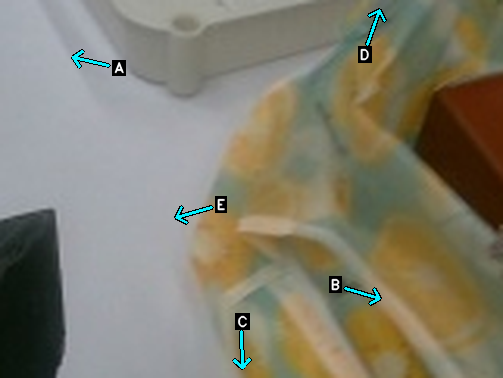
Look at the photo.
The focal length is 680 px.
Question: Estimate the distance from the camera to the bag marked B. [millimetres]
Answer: 233

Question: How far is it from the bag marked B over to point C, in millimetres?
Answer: 53

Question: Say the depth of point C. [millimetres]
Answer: 231

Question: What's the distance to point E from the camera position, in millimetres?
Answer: 281

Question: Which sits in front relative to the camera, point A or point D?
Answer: point D

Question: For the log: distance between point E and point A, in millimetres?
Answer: 114

